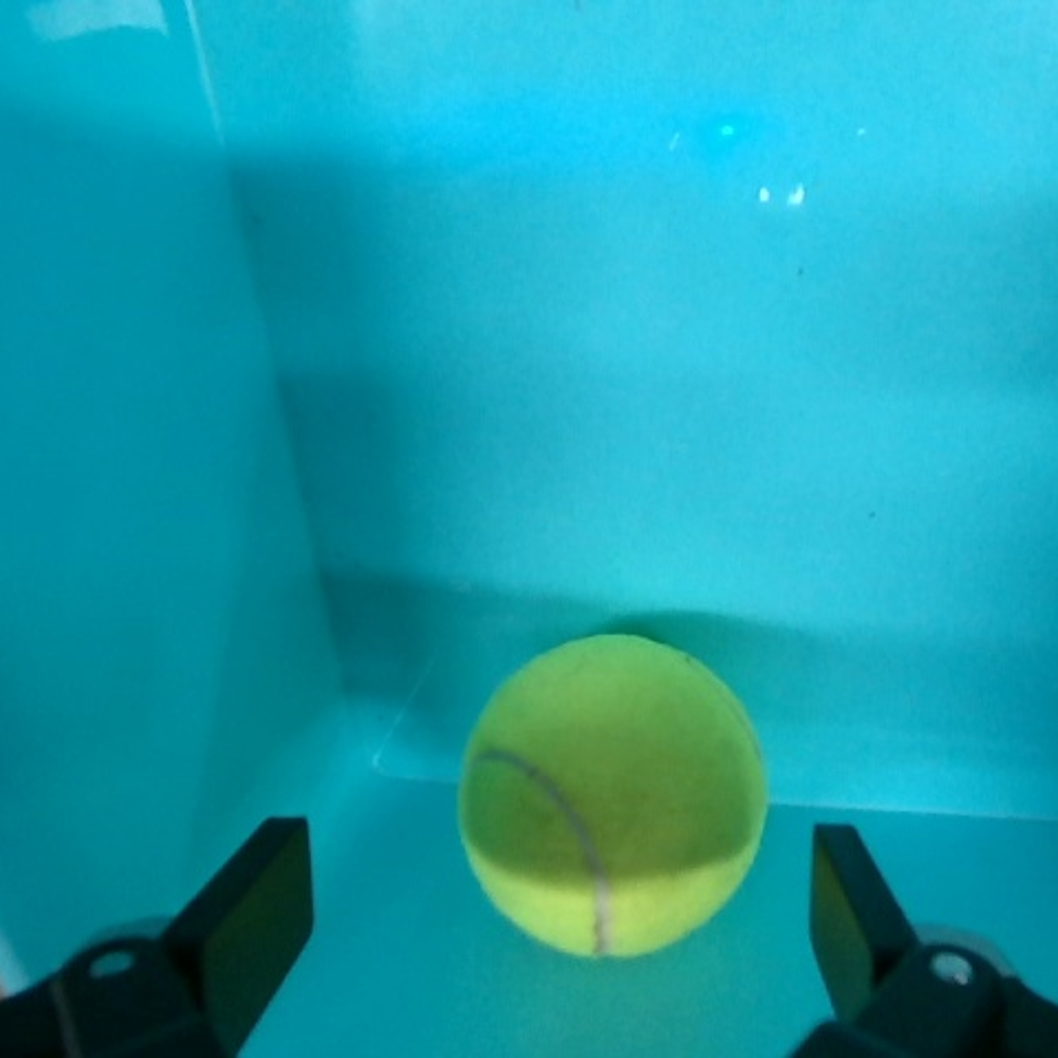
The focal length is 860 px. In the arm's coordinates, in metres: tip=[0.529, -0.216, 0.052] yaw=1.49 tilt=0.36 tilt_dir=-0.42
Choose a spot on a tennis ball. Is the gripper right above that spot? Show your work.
Tennis ball: at (611, 799)
Going straight down, the gripper lands at: (568, 842)
Offset right in the picture: about 0.007 m
Offset up in the picture: about 0.008 m
Picture right, in the arm's axes = (cos(yaw), sin(yaw)) = (cos(1.49), sin(1.49)) = (0.081, 0.997)
Picture up, in the arm's axes = (-sin(yaw), cos(yaw)) = (-0.997, 0.081)
Move = offset right * picture right + offset up * picture up = 0.007 * (0.081, 0.997) + 0.008 * (-0.997, 0.081) = (-0.007, 0.008) m
New position = tip + move = (0.529, -0.216) + (-0.007, 0.008) = (0.522, -0.208) m
Distance to move = sqrt((-0.007)^2 + 0.008^2) = 0.011 m
Lined up (within 0.02 m)? 0.011 < 0.02, so yes
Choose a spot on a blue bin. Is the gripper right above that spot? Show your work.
Blue bin: at (382, 351)
Going straight down, the gripper lands at: (568, 842)
Offset right in the picture: about -0.048 m
Offset up in the picture: about 0.080 m
Picture right, in the arm's axes = (cos(yaw), sin(yaw)) = (cos(1.49), sin(1.49)) = (0.081, 0.997)
Picture up, in the arm's axes = (-sin(yaw), cos(yaw)) = (-0.997, 0.081)
Move = offset right * picture right + offset up * picture up = -0.048 * (0.081, 0.997) + 0.080 * (-0.997, 0.081) = (-0.084, -0.041) m
New position = tip + move = (0.529, -0.216) + (-0.084, -0.041) = (0.445, -0.257) m
Distance to move = sqrt((-0.084)^2 + (-0.041)^2) = 0.093 m
Lined up (within 0.02 m)? 0.093 >= 0.02, so no
